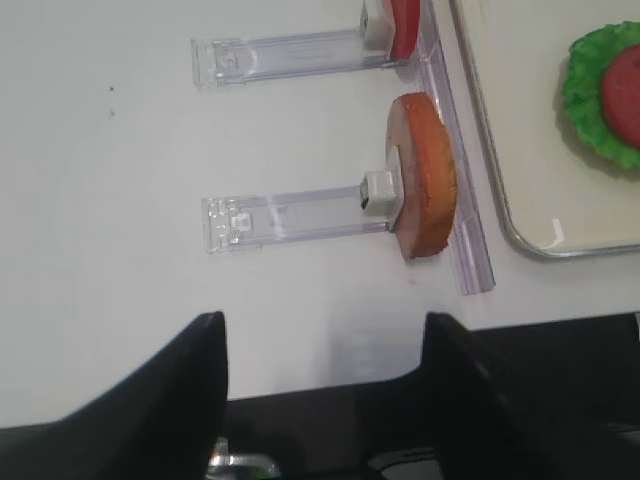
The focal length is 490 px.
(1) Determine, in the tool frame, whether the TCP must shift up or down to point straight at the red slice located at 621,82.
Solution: up
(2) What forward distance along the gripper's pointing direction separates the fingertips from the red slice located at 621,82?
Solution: 0.24 m
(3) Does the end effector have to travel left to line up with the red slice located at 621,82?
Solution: no
